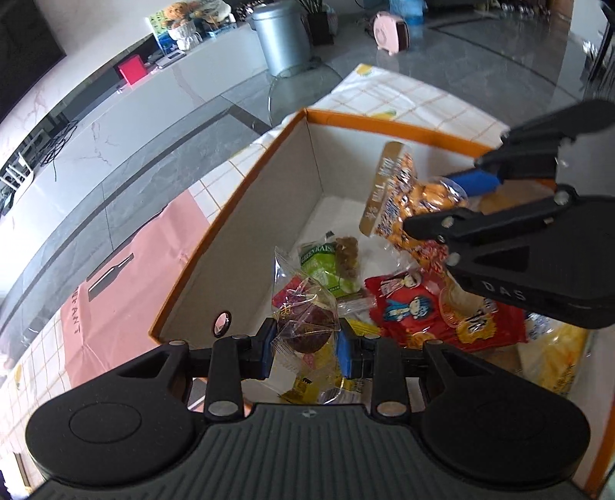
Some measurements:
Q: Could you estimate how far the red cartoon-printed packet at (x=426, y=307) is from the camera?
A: 19.3 centimetres.
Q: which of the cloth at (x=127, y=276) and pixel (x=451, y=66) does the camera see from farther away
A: Pixel (x=451, y=66), by depth.
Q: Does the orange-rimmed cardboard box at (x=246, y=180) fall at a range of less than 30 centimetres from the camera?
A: Yes.
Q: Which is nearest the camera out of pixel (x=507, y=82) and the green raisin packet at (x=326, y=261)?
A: The green raisin packet at (x=326, y=261) is closest.
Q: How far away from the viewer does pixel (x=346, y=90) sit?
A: It's 42.0 centimetres away.
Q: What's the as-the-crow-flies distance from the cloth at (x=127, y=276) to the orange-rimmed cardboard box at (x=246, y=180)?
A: Somewhere around 23.5 centimetres.
